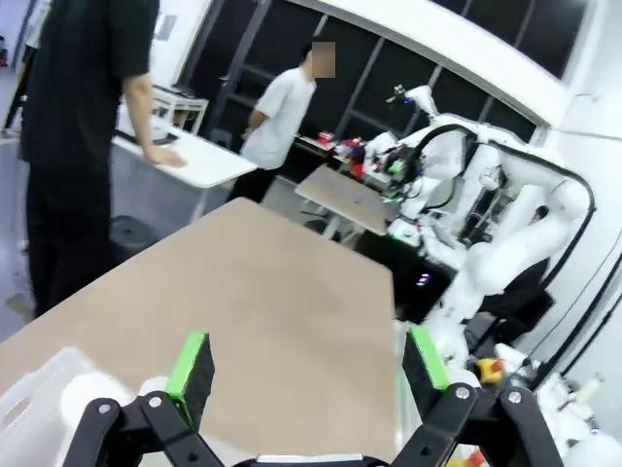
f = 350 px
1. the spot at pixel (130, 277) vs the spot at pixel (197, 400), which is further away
spot at pixel (130, 277)
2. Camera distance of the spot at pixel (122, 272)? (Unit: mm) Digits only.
597
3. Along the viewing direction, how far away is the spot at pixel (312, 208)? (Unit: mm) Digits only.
4380
